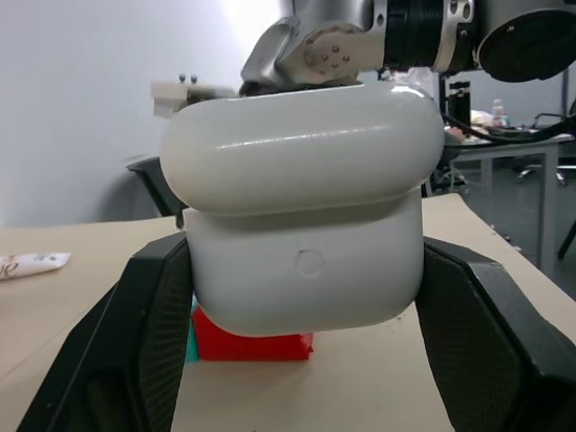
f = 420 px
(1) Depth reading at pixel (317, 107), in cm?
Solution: 7.7 cm
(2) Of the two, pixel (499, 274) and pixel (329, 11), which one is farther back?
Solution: Pixel (329, 11)
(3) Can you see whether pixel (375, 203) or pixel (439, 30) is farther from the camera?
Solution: Pixel (439, 30)
